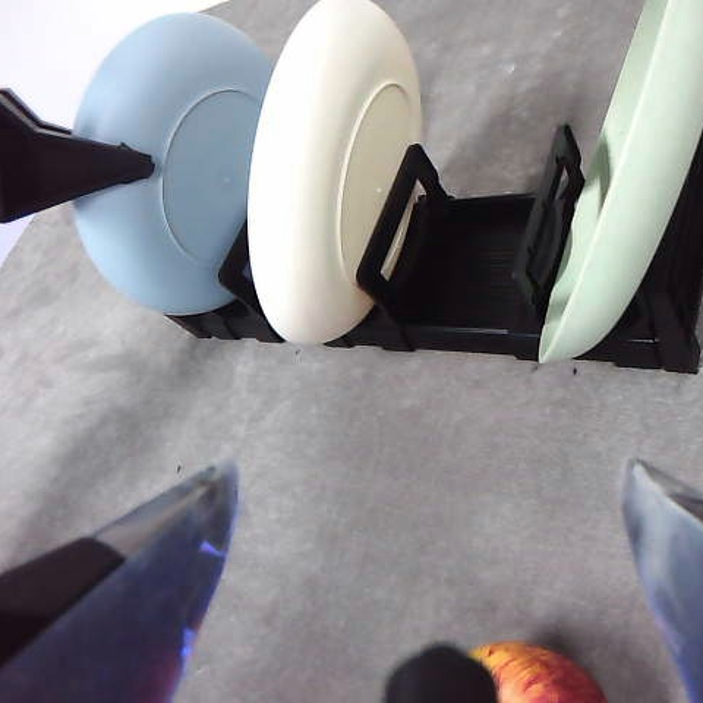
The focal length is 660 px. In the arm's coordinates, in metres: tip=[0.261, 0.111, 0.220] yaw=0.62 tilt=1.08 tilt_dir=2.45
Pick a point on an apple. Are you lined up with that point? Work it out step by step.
Apple: at (538, 675)
Spot straight below the gripper: (637, 680)
Gap right in the image ≈ -0.027 m
Gap up in the image ≈ -0.007 m
Image right, in the arm's axes = (cos(yaw), sin(yaw)) = (cos(0.62), sin(0.62)) = (0.814, 0.581)
Image up, in the arm's axes = (-sin(yaw), cos(yaw)) = (-0.581, 0.814)
Move = gap right × image right + gap up × image up = -0.027 × (0.814, 0.581) + (-0.007) × (-0.581, 0.814) = (-0.018, -0.021) m
Goal = tip + move = (0.261, 0.111) + (-0.018, -0.021) = (0.243, 0.090) m
Distance to move = √((-0.018)² + (-0.021)²) = 0.028 m
Lined up (within 0.02 m)? 0.028 ≥ 0.02, so no
